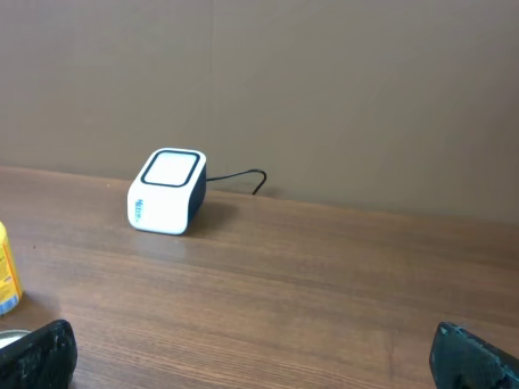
Should the camera swing left or right to bring the white barcode scanner toward the centre of the view? Left.
Judged from the camera's view, is the sentence 'the white barcode scanner is not on the gripper's left' false or true? False.
